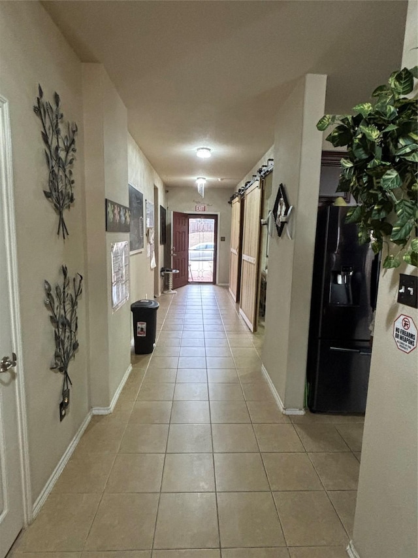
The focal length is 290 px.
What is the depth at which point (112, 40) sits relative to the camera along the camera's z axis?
5.76ft

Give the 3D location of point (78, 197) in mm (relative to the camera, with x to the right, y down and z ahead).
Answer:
(-900, -559, 1997)

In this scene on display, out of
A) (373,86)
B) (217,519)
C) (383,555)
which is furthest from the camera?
(373,86)

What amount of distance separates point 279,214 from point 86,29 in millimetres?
1833

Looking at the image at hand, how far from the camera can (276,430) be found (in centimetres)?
221

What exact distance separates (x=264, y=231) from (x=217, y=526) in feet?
12.1

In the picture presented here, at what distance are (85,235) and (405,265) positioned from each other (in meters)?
1.95

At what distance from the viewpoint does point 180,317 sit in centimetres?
501

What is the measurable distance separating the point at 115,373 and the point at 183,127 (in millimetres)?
2602

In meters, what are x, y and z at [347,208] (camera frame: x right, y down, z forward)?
(1.01, -0.51, 2.11)

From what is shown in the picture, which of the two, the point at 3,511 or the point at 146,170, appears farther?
the point at 146,170

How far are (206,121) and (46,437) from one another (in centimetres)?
296

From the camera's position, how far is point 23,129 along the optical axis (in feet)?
4.38

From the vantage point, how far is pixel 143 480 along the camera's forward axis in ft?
5.69

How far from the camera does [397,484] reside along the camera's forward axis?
106cm

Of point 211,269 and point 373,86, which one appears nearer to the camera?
point 373,86

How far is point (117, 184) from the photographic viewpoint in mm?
2449

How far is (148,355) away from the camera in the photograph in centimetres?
347

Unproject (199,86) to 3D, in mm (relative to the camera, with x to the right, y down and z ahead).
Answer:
(-74, -1503, 2264)

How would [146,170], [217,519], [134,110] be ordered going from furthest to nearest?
[146,170], [134,110], [217,519]

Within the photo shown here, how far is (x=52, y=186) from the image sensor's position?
5.28 ft

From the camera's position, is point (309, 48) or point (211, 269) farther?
point (211, 269)

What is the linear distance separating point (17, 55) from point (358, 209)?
163 cm
